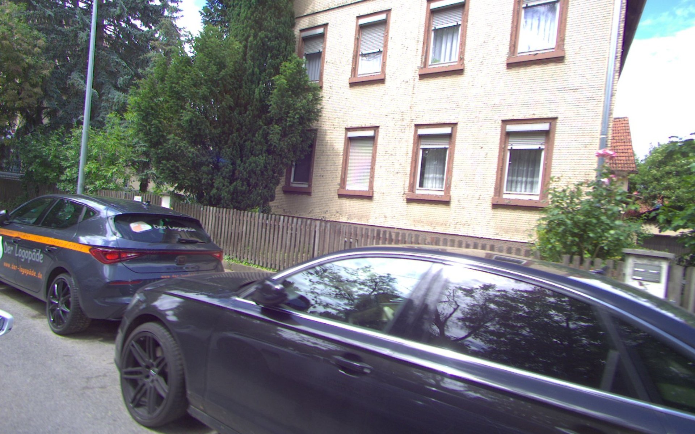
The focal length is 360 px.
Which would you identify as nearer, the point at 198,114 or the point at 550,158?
the point at 550,158

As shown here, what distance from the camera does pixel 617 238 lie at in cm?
509

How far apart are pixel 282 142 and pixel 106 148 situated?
6.27 meters

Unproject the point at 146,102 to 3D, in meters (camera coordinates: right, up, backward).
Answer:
(-4.58, 2.71, -8.06)

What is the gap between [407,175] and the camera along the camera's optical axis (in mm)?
8959

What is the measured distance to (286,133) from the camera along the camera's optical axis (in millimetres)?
9367

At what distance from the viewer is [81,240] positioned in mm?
3744

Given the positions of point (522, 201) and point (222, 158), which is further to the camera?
point (222, 158)

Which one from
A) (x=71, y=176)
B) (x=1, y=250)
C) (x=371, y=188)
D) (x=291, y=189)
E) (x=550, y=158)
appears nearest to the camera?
(x=1, y=250)

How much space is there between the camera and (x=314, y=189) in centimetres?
1044

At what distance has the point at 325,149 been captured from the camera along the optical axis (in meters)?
10.3

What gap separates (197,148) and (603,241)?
8254mm

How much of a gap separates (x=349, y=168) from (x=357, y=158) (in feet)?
1.12

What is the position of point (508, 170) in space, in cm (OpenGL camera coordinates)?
(351, 119, -787)

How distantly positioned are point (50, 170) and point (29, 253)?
10.8 metres

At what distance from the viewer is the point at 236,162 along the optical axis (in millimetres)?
8754

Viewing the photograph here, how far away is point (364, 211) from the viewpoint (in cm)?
957

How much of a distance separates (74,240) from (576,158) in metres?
8.32

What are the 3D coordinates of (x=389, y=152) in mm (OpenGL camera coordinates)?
(1040, 1847, -9237)

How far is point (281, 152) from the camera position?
931 centimetres

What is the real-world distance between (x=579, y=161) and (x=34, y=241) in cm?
886

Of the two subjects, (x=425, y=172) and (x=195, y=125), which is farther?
(x=425, y=172)

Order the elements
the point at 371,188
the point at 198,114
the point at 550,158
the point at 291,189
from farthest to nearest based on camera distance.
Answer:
1. the point at 291,189
2. the point at 371,188
3. the point at 198,114
4. the point at 550,158
